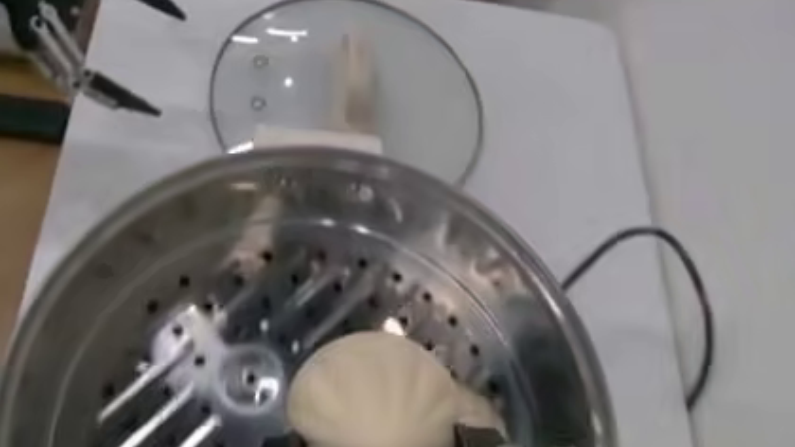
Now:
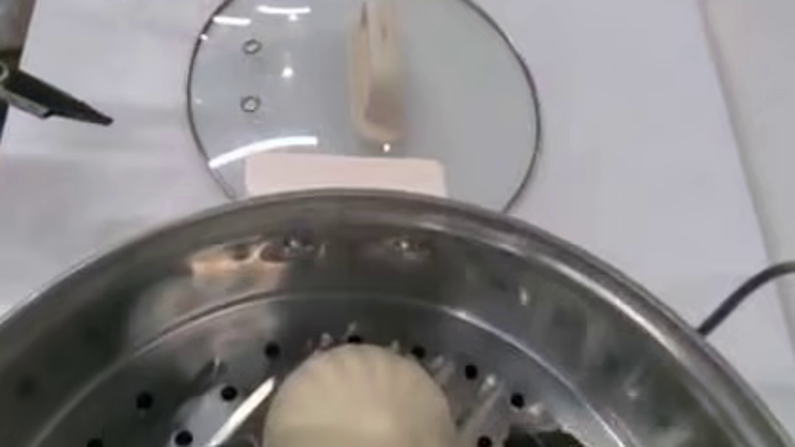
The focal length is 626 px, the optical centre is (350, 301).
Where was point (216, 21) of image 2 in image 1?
[234, 40]
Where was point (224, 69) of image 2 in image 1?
[238, 77]
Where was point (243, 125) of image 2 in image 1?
[252, 121]
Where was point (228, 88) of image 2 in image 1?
[241, 91]
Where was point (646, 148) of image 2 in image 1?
[565, 150]
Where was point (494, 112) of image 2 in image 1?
[446, 118]
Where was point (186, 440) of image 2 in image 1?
[211, 309]
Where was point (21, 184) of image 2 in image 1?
[84, 158]
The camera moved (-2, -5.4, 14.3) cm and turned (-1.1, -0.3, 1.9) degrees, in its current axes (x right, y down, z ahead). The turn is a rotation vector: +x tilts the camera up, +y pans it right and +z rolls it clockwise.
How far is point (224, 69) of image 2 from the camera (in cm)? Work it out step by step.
In image 1: (238, 77)
Lens distortion: small
Without the rotation = (238, 77) rotated by (1.1, 0.3, -1.9) degrees = (233, 67)
Disparity in x = 233 - 224 = 9 px, too small to triangulate
Depth by eye ≈ 47.3 cm
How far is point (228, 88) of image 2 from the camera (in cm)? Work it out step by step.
In image 1: (241, 91)
Lens distortion: small
Without the rotation = (241, 91) rotated by (1.1, 0.3, -1.9) degrees = (237, 81)
Disparity in x = 237 - 228 = 9 px, too small to triangulate
Depth by eye ≈ 46.5 cm
